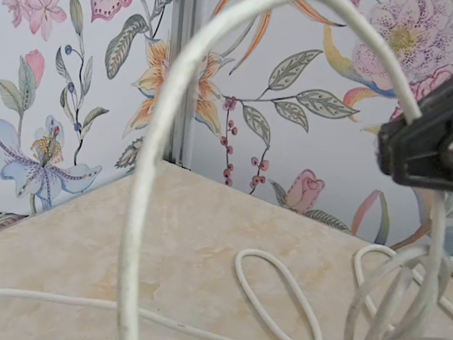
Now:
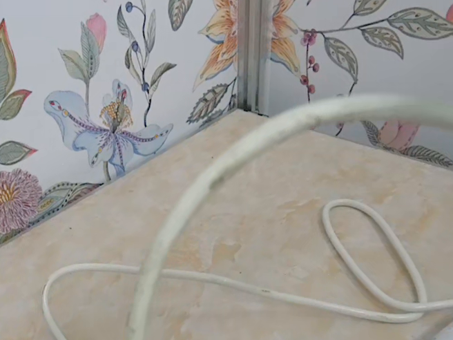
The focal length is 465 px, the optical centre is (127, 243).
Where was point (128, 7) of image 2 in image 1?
[67, 50]
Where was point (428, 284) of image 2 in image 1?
[324, 329]
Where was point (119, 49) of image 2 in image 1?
[56, 87]
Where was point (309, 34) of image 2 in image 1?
[229, 101]
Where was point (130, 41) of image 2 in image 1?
[67, 81]
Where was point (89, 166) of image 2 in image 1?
[15, 197]
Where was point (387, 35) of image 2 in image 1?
[295, 110]
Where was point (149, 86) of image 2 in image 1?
[82, 127]
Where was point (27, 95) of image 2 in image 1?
out of view
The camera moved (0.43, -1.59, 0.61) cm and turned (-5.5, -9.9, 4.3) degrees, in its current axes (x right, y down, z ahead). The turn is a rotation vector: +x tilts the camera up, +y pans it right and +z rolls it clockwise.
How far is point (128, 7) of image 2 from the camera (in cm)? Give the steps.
In image 1: (67, 50)
Lens distortion: small, but non-square pixels can throw off triangulation
Estimated depth ~ 61.4 cm
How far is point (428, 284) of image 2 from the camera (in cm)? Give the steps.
In image 1: (324, 329)
Lens distortion: small, but non-square pixels can throw off triangulation
Estimated depth ~ 43.7 cm
